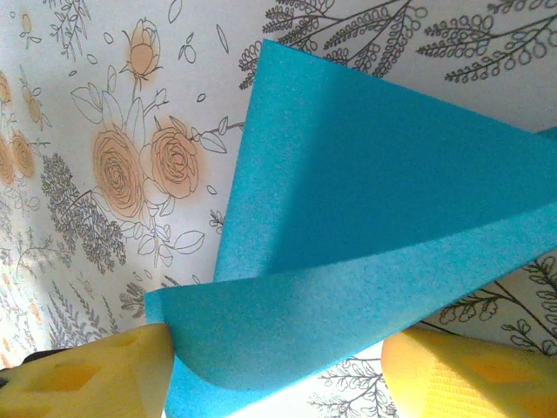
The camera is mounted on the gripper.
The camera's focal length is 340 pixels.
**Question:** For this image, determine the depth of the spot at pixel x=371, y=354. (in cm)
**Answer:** Around 9.6 cm

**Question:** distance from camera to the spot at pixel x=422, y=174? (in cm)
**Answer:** Around 6.9 cm

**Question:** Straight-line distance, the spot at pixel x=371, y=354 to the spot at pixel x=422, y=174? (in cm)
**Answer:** Around 5.5 cm

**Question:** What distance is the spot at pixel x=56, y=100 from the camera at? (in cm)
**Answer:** Around 16.4 cm

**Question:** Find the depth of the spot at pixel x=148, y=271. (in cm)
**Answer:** Around 15.5 cm

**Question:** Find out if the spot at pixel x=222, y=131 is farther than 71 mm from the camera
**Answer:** Yep

